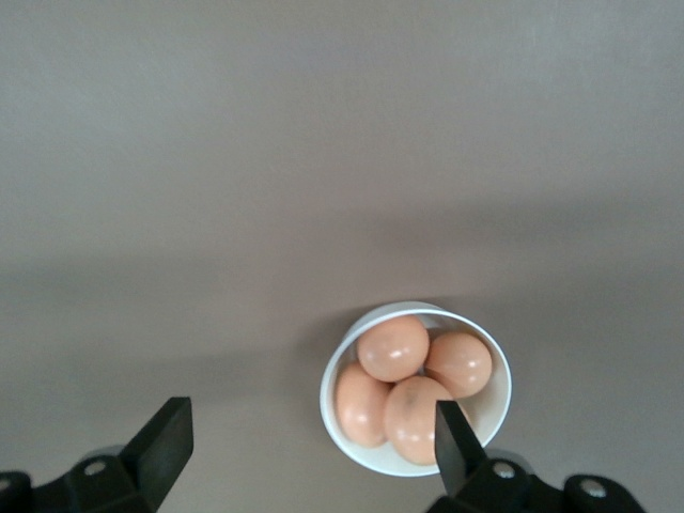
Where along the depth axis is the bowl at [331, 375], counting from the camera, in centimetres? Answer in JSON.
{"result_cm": 26.5}

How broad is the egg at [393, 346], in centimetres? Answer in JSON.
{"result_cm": 4.6}

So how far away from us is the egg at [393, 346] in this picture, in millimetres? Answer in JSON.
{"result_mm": 241}

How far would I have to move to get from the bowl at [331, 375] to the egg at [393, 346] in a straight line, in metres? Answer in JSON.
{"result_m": 0.050}

